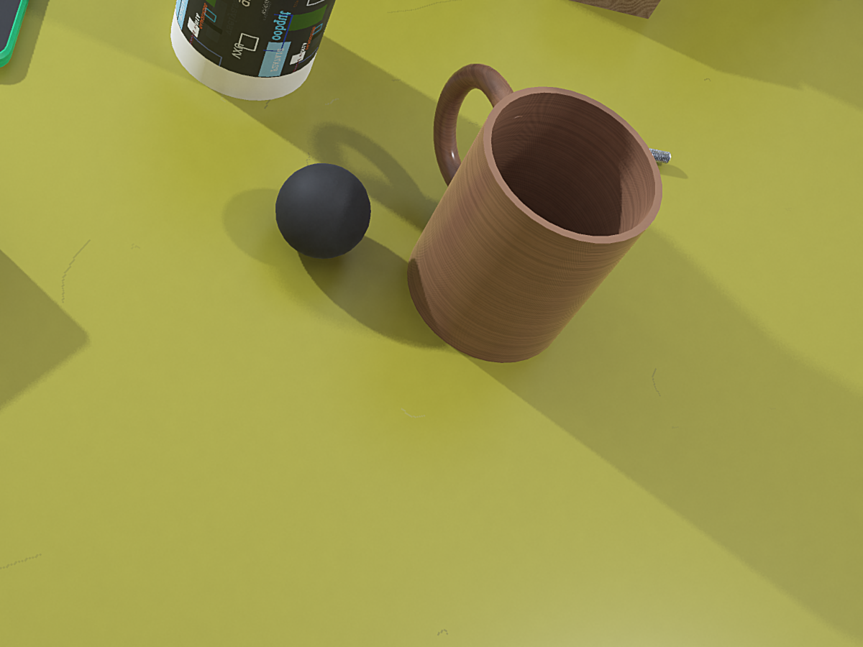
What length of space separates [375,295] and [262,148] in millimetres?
83

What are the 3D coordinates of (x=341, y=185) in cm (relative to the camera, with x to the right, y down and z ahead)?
(-3.5, -5.4, 45.2)

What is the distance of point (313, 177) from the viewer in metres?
0.452

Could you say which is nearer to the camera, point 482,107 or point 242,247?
point 242,247

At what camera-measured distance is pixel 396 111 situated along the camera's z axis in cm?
53.6

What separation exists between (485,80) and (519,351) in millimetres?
110

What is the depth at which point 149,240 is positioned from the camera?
456 mm

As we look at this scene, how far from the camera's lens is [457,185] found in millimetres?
441

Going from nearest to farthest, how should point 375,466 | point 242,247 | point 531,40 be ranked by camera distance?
point 375,466 < point 242,247 < point 531,40

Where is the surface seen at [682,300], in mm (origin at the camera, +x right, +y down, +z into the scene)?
(115, -10, 534)

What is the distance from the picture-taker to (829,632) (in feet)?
1.533

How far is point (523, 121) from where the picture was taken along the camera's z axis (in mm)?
456

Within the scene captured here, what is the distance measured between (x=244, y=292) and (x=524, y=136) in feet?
0.418

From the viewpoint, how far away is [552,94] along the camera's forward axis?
445 mm

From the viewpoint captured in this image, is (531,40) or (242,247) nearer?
(242,247)

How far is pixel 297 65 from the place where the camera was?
503mm

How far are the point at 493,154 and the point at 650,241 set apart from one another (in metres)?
0.115

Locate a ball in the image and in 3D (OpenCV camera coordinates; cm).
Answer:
(323, 210), at (-4.2, -4.3, 44.8)
